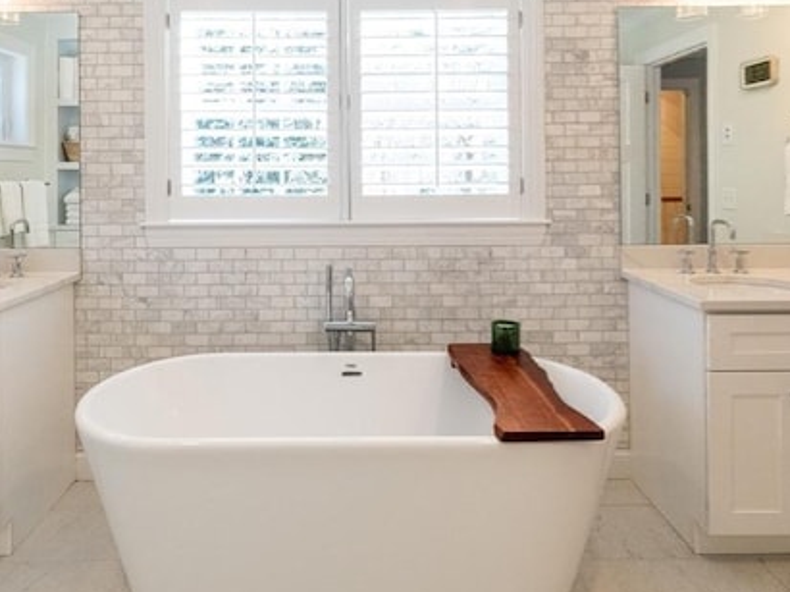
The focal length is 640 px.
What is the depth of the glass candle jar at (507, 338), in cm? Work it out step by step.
Edge pixels: (505, 319), (505, 356)
Actual size: about 14.8 cm
Apparent size = 356 - 319 = 37 px
Distance = focal length * actual size / apparent size = 640 * 14.8 / 37 = 256.0 cm
